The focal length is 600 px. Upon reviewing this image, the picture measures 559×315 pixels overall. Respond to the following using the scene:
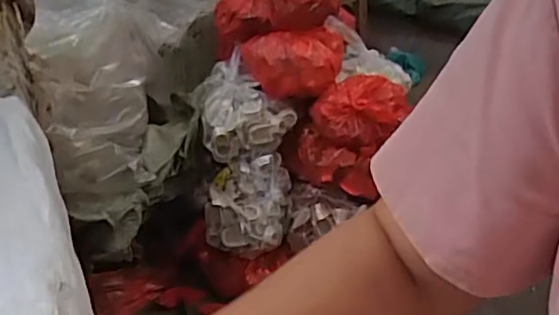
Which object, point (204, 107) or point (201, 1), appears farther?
point (201, 1)

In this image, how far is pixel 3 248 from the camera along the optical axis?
1.422 feet

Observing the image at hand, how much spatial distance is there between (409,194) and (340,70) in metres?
1.086

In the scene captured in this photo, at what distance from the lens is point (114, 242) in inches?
45.48

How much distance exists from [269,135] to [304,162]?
0.100 metres

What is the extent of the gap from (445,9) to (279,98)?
167.0 cm

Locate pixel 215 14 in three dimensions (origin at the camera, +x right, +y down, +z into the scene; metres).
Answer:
(-0.152, -0.338, 1.421)

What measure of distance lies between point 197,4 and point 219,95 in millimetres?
305

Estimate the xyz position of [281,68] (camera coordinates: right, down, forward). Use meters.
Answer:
(0.005, -0.186, 1.259)

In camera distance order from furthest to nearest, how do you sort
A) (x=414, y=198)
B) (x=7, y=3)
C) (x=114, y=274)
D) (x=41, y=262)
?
(x=114, y=274) > (x=7, y=3) > (x=41, y=262) > (x=414, y=198)

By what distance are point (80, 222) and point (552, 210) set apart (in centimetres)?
97.6

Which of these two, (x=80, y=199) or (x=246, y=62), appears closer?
(x=80, y=199)

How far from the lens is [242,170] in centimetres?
128.0

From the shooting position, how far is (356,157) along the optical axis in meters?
1.244

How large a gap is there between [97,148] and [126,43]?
243 millimetres

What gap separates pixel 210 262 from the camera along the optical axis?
1367 mm

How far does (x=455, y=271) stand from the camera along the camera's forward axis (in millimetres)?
295

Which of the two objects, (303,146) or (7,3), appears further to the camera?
(303,146)

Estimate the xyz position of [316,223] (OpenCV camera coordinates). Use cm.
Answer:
(7.7, 13.7, 126.8)

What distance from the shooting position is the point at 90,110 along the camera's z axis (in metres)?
1.147

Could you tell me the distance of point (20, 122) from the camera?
1.885 feet

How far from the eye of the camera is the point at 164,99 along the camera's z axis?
139.3 cm

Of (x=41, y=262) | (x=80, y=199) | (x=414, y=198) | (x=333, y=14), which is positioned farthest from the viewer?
(x=333, y=14)
